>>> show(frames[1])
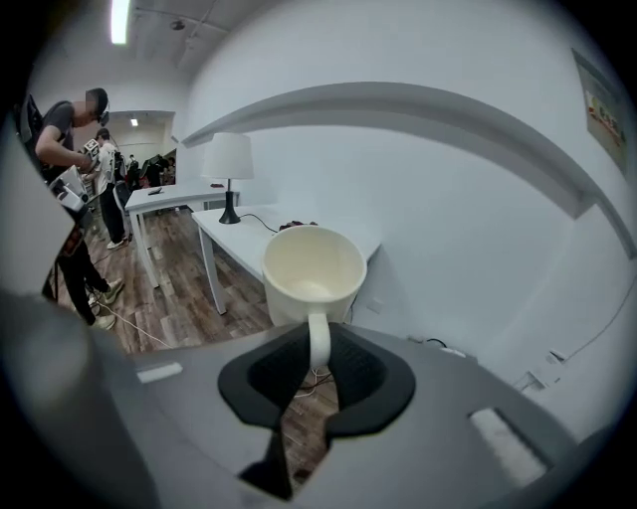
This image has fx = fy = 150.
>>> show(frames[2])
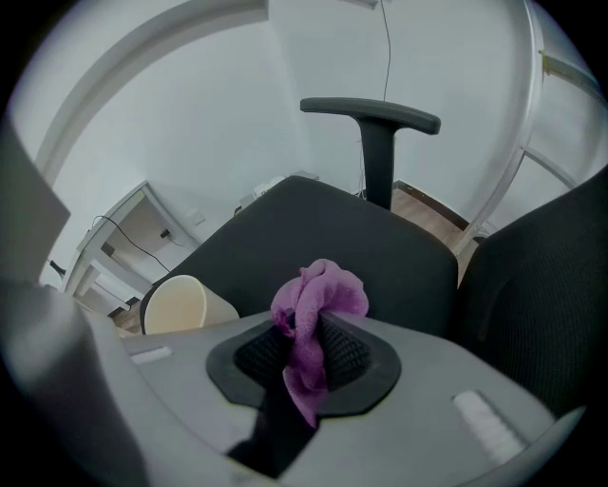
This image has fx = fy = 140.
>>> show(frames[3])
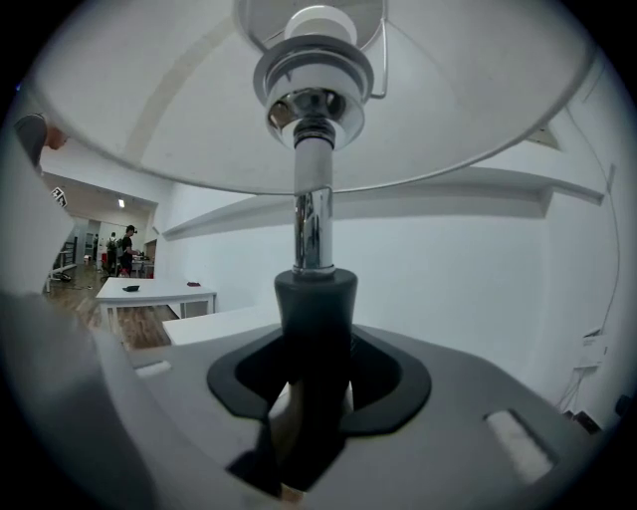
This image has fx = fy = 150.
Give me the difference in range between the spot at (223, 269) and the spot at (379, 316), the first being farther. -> roughly 556 millimetres
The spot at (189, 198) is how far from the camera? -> roughly 1483 millimetres
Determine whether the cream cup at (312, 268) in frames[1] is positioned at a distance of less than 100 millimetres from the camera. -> no
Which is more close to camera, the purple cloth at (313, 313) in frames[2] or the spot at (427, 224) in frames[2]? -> the purple cloth at (313, 313) in frames[2]
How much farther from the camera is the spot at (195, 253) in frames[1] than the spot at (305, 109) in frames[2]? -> 1248 millimetres
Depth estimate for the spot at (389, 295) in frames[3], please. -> roughly 606 millimetres
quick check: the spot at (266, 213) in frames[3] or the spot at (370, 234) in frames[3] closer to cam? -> the spot at (370, 234) in frames[3]
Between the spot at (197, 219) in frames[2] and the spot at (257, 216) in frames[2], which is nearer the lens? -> the spot at (257, 216) in frames[2]
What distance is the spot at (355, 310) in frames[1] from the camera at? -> roughly 943 millimetres
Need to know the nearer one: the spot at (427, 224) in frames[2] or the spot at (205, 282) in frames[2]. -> the spot at (205, 282) in frames[2]
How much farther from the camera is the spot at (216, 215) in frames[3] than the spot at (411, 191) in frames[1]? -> 607 millimetres
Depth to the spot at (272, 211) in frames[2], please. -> roughly 301 millimetres
